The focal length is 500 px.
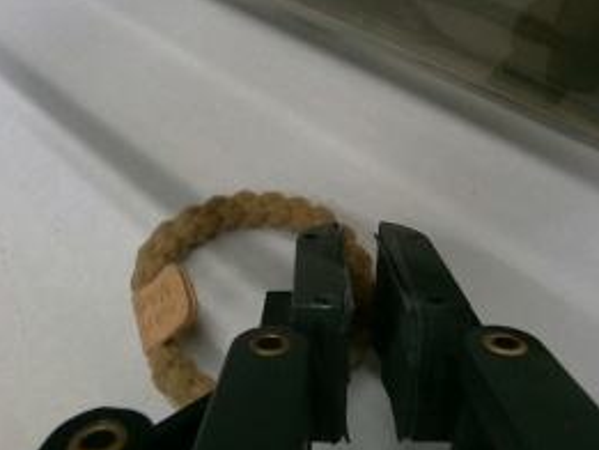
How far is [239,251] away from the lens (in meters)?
0.12

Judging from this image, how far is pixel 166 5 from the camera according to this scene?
0.19 m

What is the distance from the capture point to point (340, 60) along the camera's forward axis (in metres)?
0.15

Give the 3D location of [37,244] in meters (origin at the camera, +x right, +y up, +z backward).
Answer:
(-0.072, -0.005, -0.139)

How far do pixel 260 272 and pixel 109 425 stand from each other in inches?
2.65

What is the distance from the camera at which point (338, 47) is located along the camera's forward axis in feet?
0.52

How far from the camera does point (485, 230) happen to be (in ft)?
0.39

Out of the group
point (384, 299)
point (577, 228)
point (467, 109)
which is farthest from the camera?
point (467, 109)

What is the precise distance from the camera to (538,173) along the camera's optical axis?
0.403ft

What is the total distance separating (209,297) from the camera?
0.12 m

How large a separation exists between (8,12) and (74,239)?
0.12 meters

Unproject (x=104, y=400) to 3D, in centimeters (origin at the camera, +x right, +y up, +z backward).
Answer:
(-4.4, -3.9, -11.2)

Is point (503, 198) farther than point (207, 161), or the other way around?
point (207, 161)

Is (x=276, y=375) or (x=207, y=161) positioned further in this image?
(x=207, y=161)

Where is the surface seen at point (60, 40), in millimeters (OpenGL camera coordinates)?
(-88, 68, -186)

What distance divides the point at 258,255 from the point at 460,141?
6.2 centimetres

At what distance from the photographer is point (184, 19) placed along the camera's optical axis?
18.0 centimetres

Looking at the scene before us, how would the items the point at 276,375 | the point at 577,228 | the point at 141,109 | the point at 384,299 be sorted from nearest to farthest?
the point at 276,375
the point at 384,299
the point at 577,228
the point at 141,109

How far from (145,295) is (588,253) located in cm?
10.0

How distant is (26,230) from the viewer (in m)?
0.14

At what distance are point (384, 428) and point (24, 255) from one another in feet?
0.34

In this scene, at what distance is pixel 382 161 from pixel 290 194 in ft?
0.09

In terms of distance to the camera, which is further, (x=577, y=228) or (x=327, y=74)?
(x=327, y=74)
